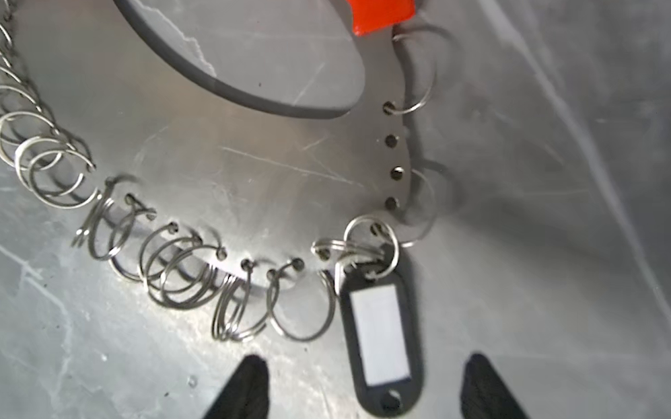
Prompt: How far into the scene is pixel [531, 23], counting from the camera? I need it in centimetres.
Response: 12.9

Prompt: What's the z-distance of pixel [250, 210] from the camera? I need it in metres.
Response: 0.162

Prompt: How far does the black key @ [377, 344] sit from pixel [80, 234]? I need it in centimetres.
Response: 11.7

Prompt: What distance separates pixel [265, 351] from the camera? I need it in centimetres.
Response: 17.0

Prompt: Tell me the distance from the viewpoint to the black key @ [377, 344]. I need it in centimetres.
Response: 15.8

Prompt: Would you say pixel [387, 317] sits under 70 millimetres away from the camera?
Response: No.

